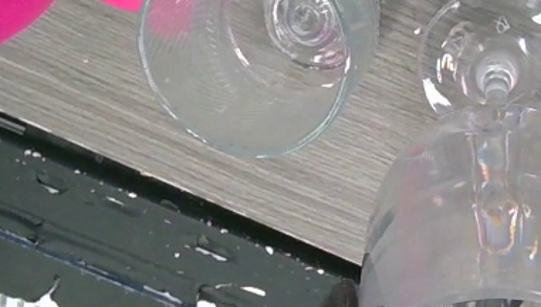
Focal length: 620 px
### Please report the distance between the lens and the spot at pixel (465, 61).
[A] 21 inches
[B] 11 inches
[C] 72 inches
[D] 39 inches
B

### Depth of the spot at pixel (200, 184) from the viewer?
[A] 7 inches
[B] 14 inches
B

### Work out how far the spot at pixel (110, 229) is from the camera's viewpoint.
[A] 15 inches
[B] 5 inches
[C] 9 inches
A

### The spot at pixel (364, 111) further away than the spot at pixel (392, 292)?
[A] Yes
[B] No
A

### depth from camera for the spot at pixel (78, 206)
[A] 32 inches
[B] 15 inches
[C] 22 inches
[D] 10 inches
B

